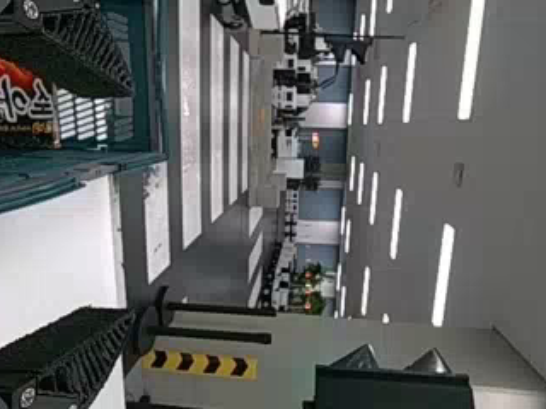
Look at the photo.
**Question:** Tell me: the crate at [63, 174] or pixel [106, 196], which is nearer the camera?
**Answer:** the crate at [63, 174]

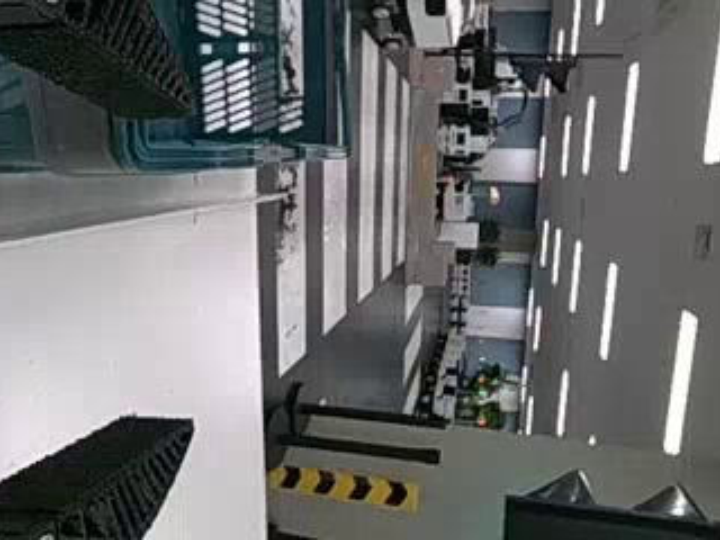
**Question:** Tell me: pixel [509, 471] or pixel [37, 338], which is nearer the camera?
**Answer:** pixel [37, 338]

